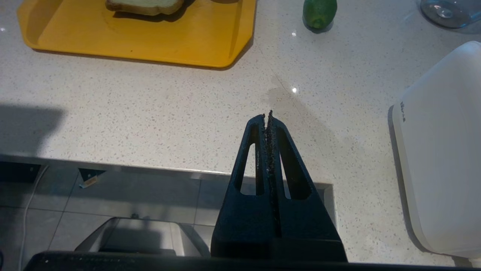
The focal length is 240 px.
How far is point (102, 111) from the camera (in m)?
0.384
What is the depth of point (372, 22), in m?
0.491
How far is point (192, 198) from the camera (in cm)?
113.6
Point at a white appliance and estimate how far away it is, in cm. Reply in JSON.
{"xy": [436, 111], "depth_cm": 29.5}
